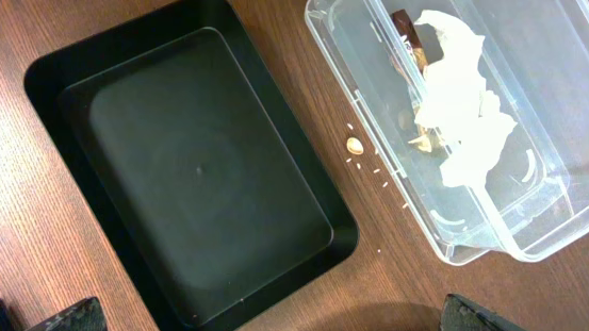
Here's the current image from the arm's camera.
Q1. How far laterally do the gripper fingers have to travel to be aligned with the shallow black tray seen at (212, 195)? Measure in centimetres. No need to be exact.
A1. left by 6 cm

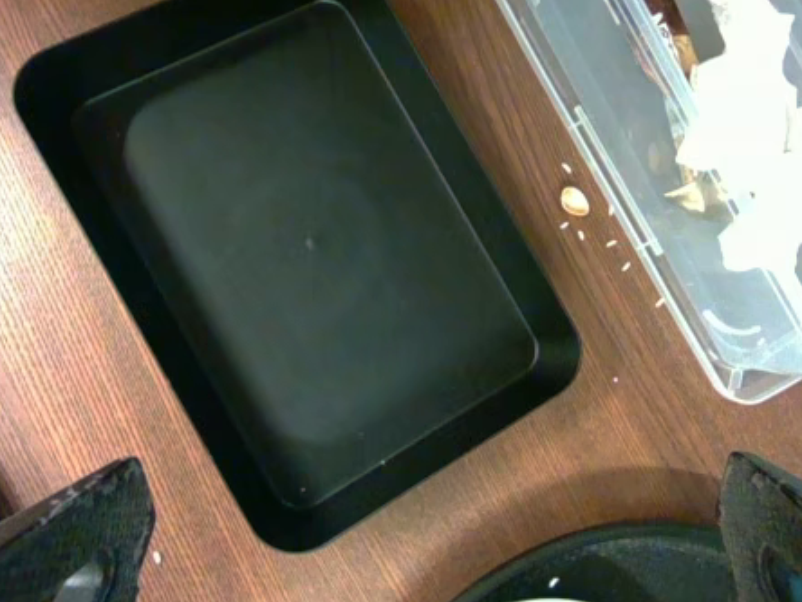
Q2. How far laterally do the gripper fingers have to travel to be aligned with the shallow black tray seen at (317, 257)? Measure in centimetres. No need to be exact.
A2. left by 7 cm

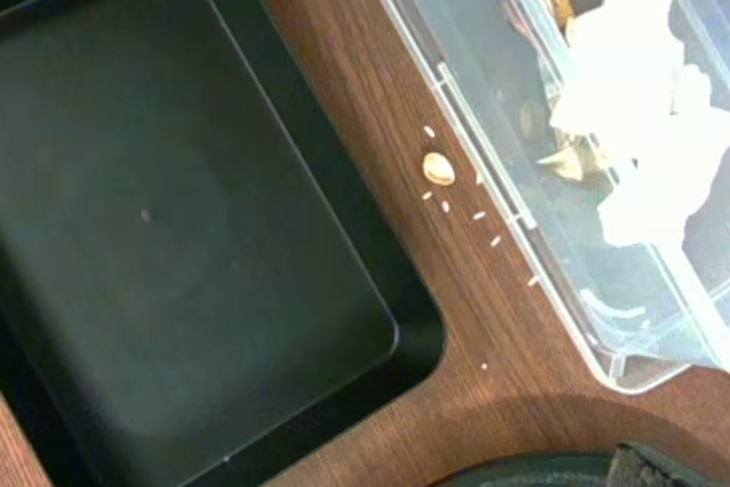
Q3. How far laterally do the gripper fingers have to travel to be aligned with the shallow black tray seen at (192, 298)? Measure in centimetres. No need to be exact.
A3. left by 5 cm

